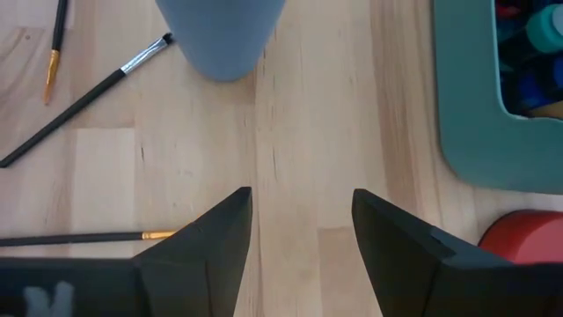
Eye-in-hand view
(1) Is the gripper's horizontal pixel coordinate larger or smaller than the thin black paintbrush located at (x=164, y=40)'s, when x is measured from the right edge of the camera image?
Solution: smaller
(2) If a line-scan sensor read this frame column by column starting from the right edge, which would it capture first, the blue cup located at (x=222, y=29) or the brush shaft located at (x=57, y=25)?
Solution: the blue cup
(3) Suppose the image were accidentally flipped left-to-right. On which side of centre would the thin black paintbrush located at (x=164, y=40) then be, right or left?
Solution: right
